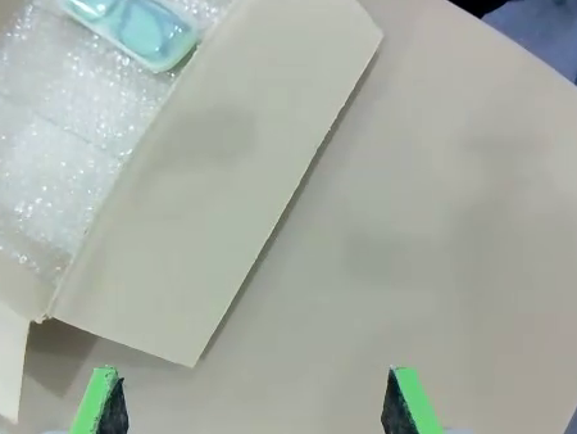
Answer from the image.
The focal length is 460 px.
<question>What distance is the green case at (x=128, y=18) from the camera at?</question>
<answer>~382 mm.</answer>
<question>What distance is point (x=380, y=429) from the camera at?</question>
<answer>~370 mm.</answer>
<question>What distance is point (x=26, y=85) from the camera at?</question>
<answer>~396 mm.</answer>
<question>What distance is point (x=301, y=416) from the camera at?</question>
<answer>~370 mm.</answer>
<question>What distance is point (x=169, y=27) from the camera at?</question>
<answer>~381 mm.</answer>
<question>What distance is point (x=473, y=308) from the camera at?</question>
<answer>~386 mm.</answer>
<question>How far does the camera sit from point (x=192, y=30)?</question>
<answer>~383 mm.</answer>
